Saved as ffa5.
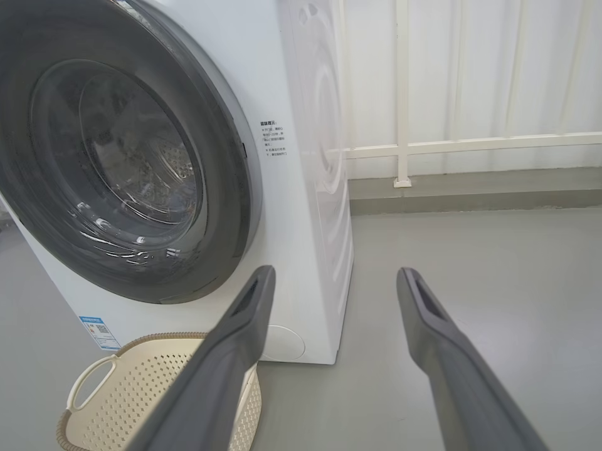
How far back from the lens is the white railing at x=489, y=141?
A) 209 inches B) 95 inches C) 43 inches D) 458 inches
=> C) 43 inches
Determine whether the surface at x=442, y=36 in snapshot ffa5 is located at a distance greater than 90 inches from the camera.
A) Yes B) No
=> B) No
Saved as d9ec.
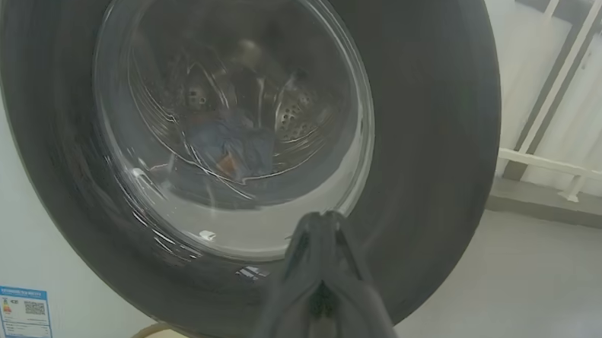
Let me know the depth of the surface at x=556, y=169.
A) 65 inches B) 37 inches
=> A) 65 inches
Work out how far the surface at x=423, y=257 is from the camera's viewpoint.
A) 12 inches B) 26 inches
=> A) 12 inches
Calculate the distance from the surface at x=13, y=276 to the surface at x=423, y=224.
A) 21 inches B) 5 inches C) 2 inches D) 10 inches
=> A) 21 inches
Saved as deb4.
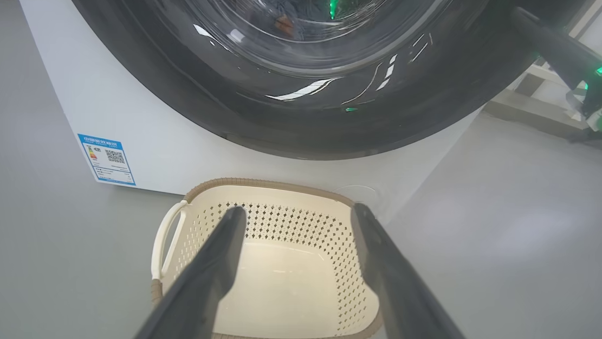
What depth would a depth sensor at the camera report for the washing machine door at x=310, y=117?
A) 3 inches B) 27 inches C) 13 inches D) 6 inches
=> C) 13 inches
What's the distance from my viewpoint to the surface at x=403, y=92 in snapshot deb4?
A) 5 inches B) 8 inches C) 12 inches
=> C) 12 inches
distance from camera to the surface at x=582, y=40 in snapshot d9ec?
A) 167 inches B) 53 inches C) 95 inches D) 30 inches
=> B) 53 inches
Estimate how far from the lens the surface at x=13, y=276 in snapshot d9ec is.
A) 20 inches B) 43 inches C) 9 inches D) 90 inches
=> A) 20 inches
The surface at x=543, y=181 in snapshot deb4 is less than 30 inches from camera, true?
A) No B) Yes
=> A) No
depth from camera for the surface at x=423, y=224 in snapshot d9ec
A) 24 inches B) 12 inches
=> B) 12 inches
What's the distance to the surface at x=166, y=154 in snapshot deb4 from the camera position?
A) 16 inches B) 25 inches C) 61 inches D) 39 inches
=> A) 16 inches
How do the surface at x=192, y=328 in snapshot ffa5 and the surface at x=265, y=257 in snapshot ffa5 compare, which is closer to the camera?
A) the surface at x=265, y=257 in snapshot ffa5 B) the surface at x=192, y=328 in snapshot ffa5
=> A) the surface at x=265, y=257 in snapshot ffa5
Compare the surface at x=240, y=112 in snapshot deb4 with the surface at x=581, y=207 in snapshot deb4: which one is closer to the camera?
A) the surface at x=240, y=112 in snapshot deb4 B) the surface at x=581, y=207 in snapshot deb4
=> A) the surface at x=240, y=112 in snapshot deb4
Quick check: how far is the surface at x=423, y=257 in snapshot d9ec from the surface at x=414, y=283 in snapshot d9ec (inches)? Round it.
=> 1 inch
